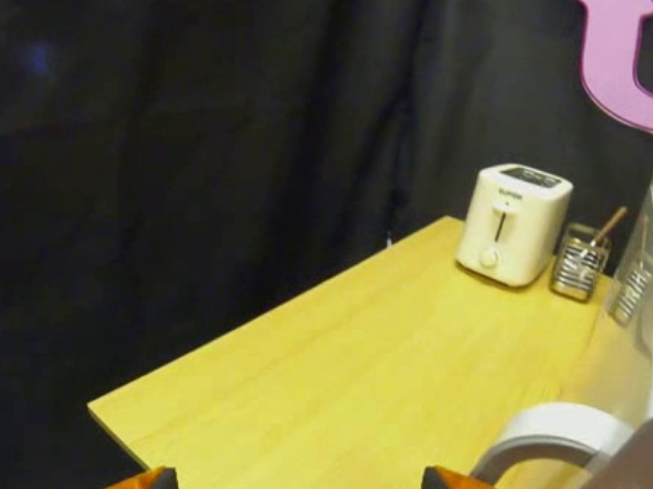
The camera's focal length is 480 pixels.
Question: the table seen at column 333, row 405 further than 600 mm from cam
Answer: No.

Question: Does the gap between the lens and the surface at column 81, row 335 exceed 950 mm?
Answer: No.

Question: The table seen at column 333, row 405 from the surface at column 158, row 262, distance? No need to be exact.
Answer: ~348 mm

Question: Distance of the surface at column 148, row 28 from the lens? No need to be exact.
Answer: It's 463 mm away.

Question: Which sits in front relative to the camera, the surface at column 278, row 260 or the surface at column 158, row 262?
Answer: Going with the surface at column 158, row 262.

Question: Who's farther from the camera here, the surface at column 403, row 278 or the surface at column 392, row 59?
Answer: My answer is the surface at column 392, row 59.

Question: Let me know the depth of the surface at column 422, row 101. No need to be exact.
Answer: 885 mm from the camera.

